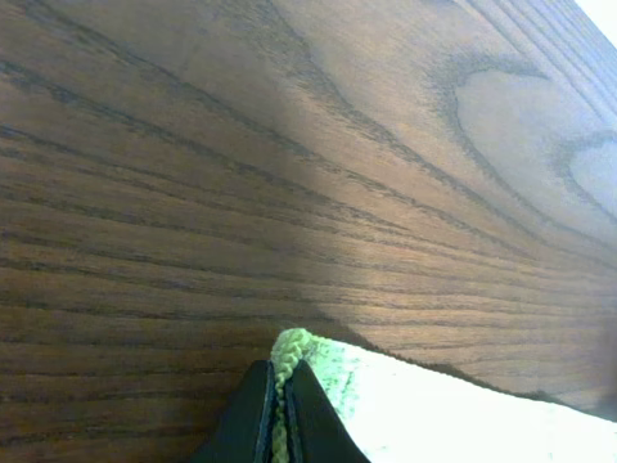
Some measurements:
(1) The spot at <379, 172>: less than 30 cm from camera? (yes/no)
Solution: Yes.
(2) The spot at <388, 266>: less than 6 cm from camera? (yes/no)
Solution: No.
(3) The spot at <91, 134>: less than 6 cm from camera? (yes/no)
Solution: No.
(4) The spot at <477, 77>: less than 9 cm from camera? (yes/no)
Solution: No.
(5) The spot at <401, 275>: less than 33 cm from camera? (yes/no)
Solution: Yes.
(6) The spot at <523, 252>: less than 26 cm from camera? (yes/no)
Solution: Yes.
